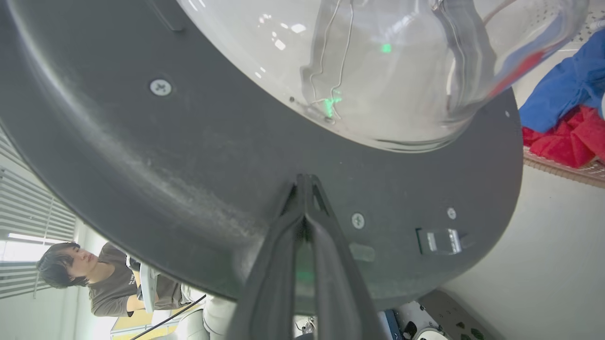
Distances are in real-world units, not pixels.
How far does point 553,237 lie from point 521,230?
0.169 ft

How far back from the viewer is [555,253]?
16.08 inches

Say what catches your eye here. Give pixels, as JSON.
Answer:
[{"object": "person", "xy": [94, 278]}, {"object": "glass bowl", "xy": [378, 71]}]

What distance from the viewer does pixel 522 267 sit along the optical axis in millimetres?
452

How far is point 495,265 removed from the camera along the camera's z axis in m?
0.495

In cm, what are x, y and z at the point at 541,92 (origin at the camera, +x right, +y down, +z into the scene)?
(39.2, -12.4, 36.1)

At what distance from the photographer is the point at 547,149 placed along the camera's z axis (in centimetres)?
33.6

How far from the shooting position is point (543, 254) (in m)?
0.423

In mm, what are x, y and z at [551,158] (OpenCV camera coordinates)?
(365, -14, 323)

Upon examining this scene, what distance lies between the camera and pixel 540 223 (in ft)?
1.416

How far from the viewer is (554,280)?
1.330 ft

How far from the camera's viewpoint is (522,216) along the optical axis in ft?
1.505
